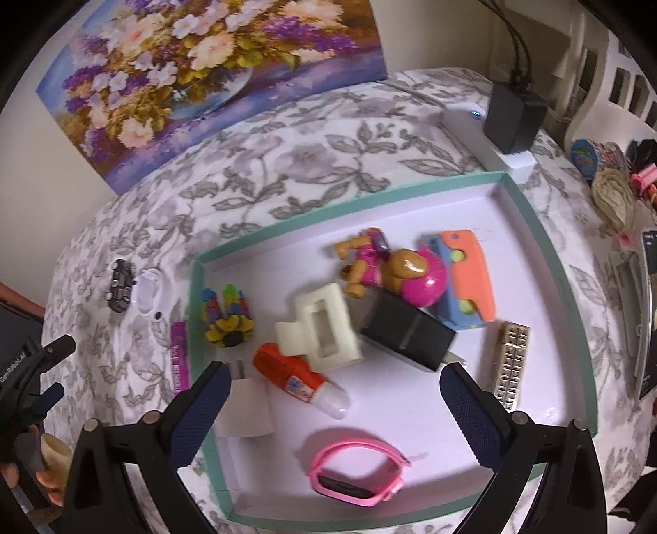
Q1. In this image, which is closer: the teal-rimmed tray at column 534, row 230 or the spot at pixel column 310, row 122?
A1. the teal-rimmed tray at column 534, row 230

Q2. Camera distance of the pink watch at column 357, row 472?
A2. 143 mm

Q3. How far from the camera would you say the spot at pixel column 208, row 389 is?
A3. 82 mm

Q4. How far is the teal-rimmed tray at column 534, row 230 located from the spot at pixel column 212, row 127?
A4. 468 mm

Q5. I need to know: is the spot at pixel column 460, row 163 nearer the camera than the spot at pixel column 212, row 127 is? (yes/no)
A5. yes

Q6. How far away does the spot at pixel column 211, row 468 sit from the point where this was shot?
A6. 141 mm

Q7. camera to the spot at pixel column 408, row 153 distance pls
A7. 228 mm

